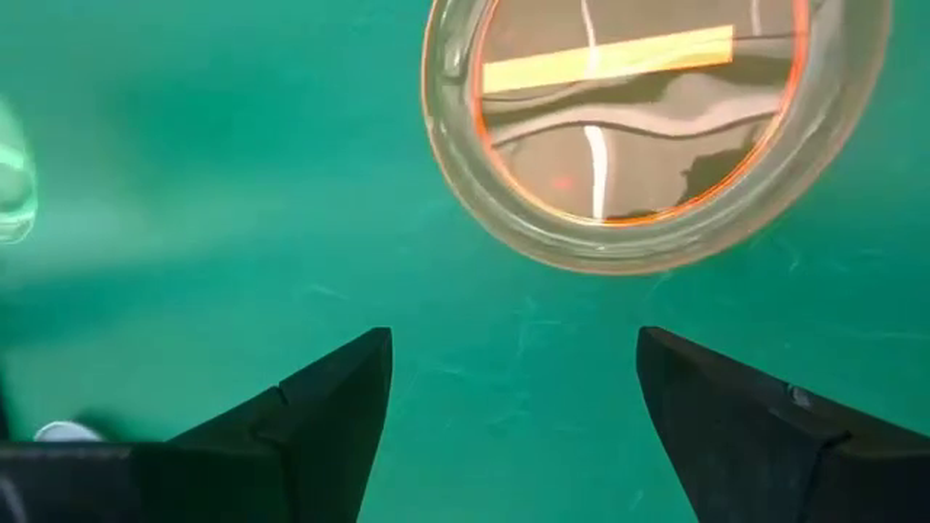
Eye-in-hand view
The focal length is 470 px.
In this wrist-cam shot, is the small translucent orange plate seen at (656, 131) on the left or the right side of the fingers?
Answer:
right
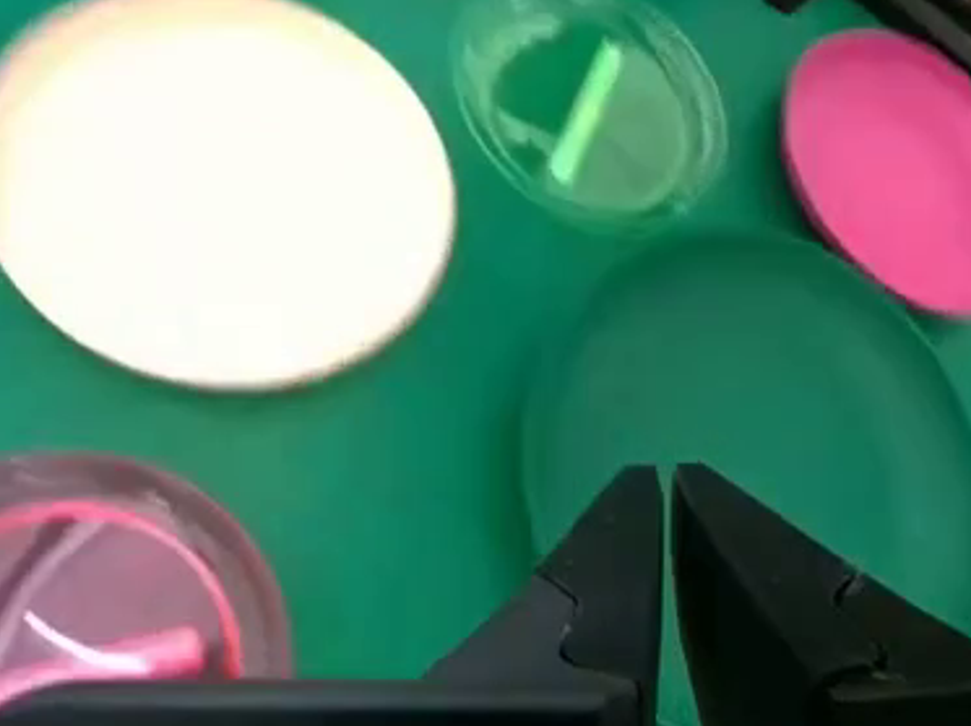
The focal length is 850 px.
In this wrist-cam shot, is the purple plate seen at (1, 631) on the left or the right side of the fingers?
Answer:
left
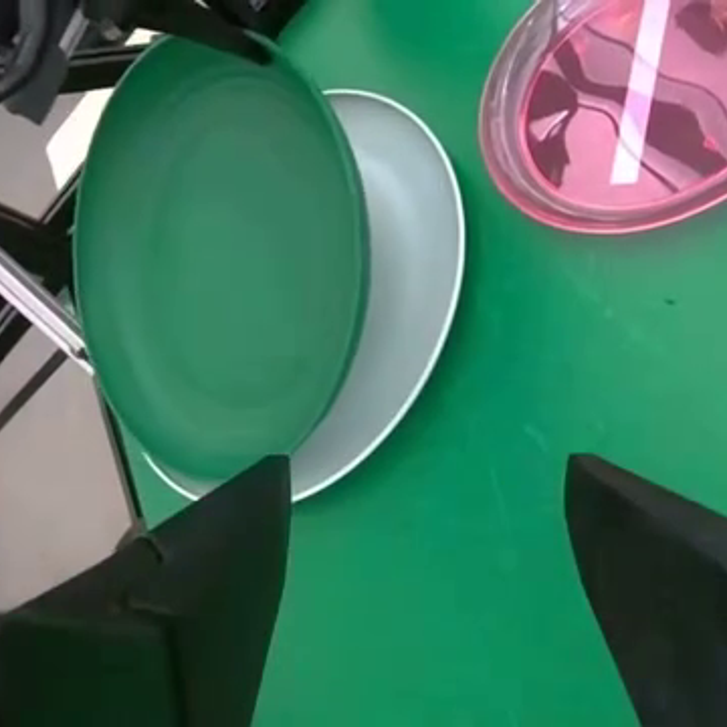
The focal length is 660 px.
In this wrist-cam shot, is the large dark green plate seen at (221, 243) on the left or the right side of the fingers?
Answer:
left
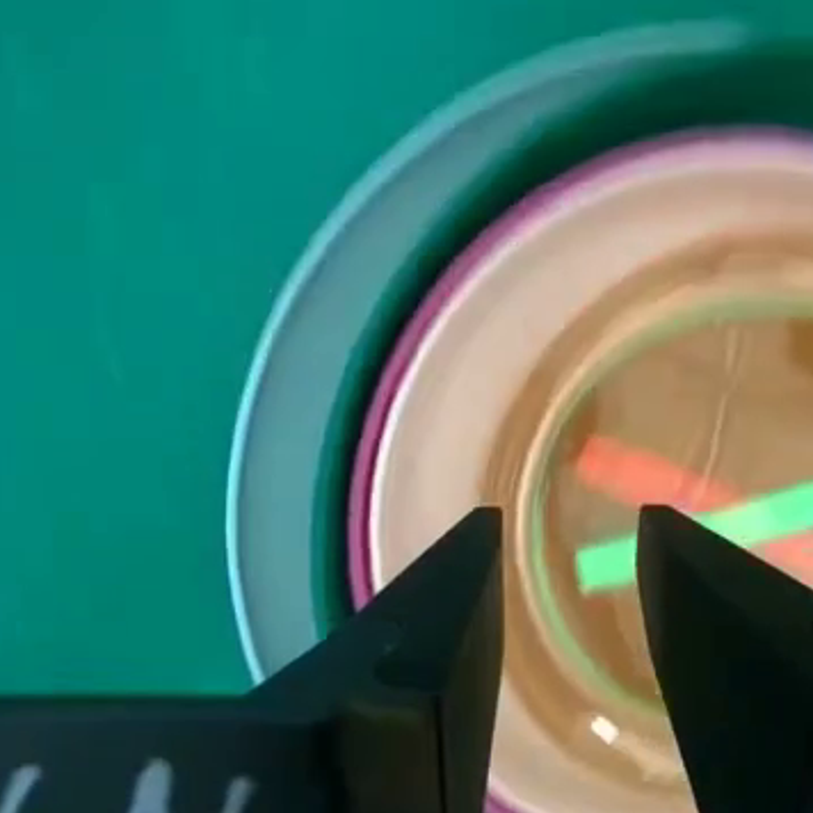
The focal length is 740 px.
In this wrist-cam shot, is the cream plate seen at (444, 435) on the left or the right side of the fingers?
Answer:
left
